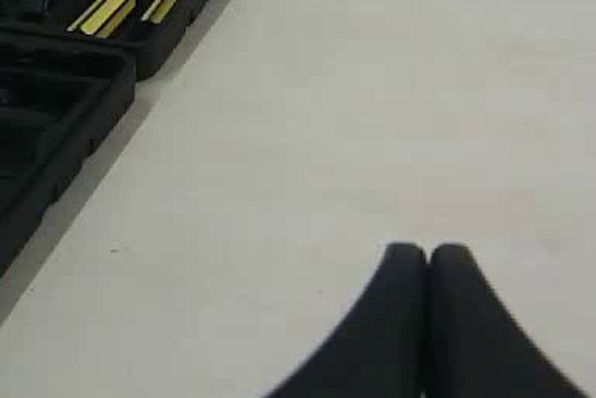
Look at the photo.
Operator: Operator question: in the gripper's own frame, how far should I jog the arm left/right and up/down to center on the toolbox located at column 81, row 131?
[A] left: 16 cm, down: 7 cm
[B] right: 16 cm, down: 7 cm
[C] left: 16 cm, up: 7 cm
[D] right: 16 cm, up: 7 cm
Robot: A
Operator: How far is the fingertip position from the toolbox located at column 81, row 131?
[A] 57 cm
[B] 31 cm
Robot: B
